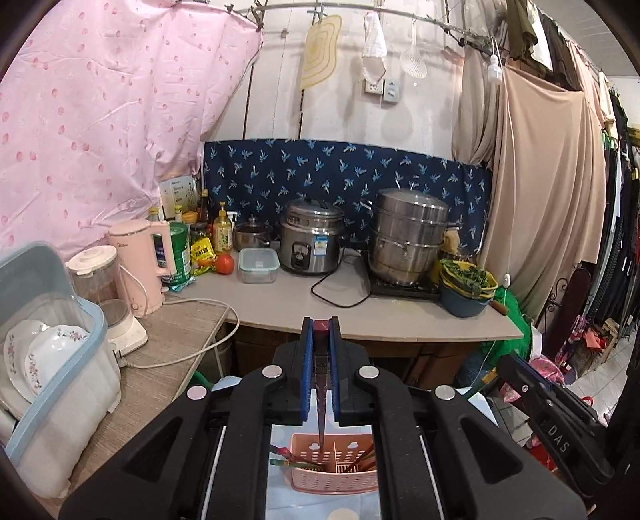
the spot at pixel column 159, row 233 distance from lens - 546 mm
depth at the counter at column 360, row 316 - 751 mm
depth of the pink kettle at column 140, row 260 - 512 mm
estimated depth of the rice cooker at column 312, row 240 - 885 mm
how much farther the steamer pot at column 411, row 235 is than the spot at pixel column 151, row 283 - 224 mm
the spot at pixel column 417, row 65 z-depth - 769 mm
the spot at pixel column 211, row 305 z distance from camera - 661 mm
